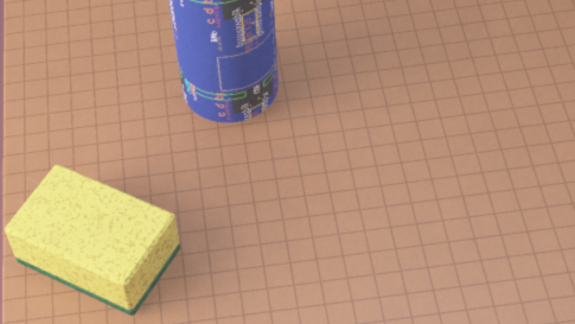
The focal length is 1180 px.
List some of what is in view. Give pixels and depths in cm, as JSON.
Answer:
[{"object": "jar", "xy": [222, 8], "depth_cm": 72.1}, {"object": "sponge", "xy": [94, 239], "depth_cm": 71.0}]

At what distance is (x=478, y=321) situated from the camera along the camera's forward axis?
0.71 metres

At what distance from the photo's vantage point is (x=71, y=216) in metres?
0.72

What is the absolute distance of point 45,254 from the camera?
0.71 metres

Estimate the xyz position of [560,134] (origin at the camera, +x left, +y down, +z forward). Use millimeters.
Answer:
(-180, -18, 797)

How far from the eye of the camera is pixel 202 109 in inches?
31.56

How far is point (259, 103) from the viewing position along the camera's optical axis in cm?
80.0

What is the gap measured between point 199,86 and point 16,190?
14.1 cm

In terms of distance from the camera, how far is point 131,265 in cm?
69.8

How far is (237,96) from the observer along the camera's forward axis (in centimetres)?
78.5

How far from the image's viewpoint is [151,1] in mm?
888

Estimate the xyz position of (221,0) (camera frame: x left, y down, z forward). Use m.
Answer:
(0.040, -0.097, 0.715)
